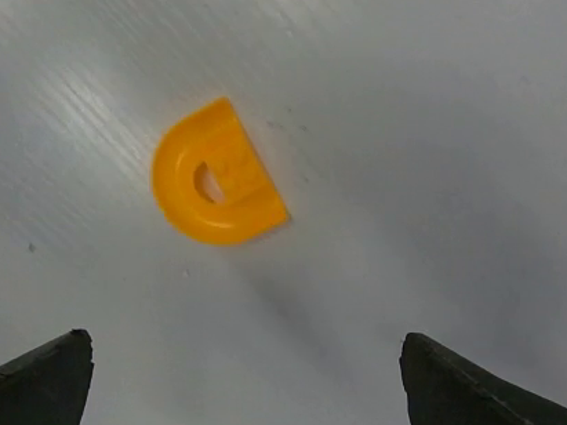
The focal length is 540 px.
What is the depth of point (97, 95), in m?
0.192
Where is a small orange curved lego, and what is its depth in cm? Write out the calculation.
Position in the image: (207, 148)
Edge pixels: (178, 123), (240, 241)
Apparent size = sqrt((240 - 178)^2 + (241 - 123)^2) = 133 px
True size: about 4.7 cm
Distance = focal length * true size / apparent size = 540 * 4.7 / 133 = 19.1 cm
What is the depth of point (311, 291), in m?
0.210
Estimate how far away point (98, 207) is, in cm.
20.8
